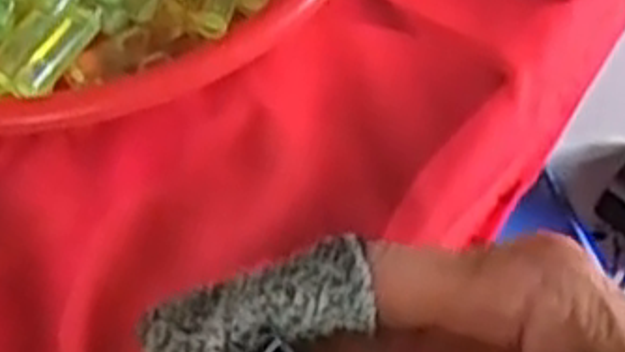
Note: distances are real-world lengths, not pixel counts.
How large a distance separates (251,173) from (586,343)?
0.473ft

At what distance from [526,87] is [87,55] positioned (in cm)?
13.9

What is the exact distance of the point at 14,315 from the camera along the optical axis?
1.177ft

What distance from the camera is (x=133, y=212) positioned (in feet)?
1.239

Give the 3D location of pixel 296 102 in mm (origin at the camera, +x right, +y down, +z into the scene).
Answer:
(-5, -23, 399)

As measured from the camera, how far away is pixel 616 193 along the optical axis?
0.838m

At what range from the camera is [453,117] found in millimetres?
402

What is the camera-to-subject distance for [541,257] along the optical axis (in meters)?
0.275

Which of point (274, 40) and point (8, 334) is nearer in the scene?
point (8, 334)

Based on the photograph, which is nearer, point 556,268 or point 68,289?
point 556,268

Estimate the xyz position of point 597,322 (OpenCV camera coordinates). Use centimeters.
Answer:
(6.0, 3.1, 26.9)

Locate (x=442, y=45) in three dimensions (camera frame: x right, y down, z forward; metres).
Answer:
(0.042, -0.042, 0.416)

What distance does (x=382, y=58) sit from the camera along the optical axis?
0.414 metres

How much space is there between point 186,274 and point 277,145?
51mm

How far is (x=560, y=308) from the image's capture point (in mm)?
270

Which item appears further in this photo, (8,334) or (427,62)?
(427,62)

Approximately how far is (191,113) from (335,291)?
13.0 cm

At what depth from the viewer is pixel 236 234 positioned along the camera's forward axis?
375mm

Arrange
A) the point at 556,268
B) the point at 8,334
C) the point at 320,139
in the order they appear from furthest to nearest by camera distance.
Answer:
1. the point at 320,139
2. the point at 8,334
3. the point at 556,268

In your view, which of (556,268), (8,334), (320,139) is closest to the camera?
(556,268)

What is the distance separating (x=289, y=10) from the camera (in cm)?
41.1

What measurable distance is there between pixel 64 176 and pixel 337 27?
10.0cm

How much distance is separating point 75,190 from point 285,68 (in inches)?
2.96
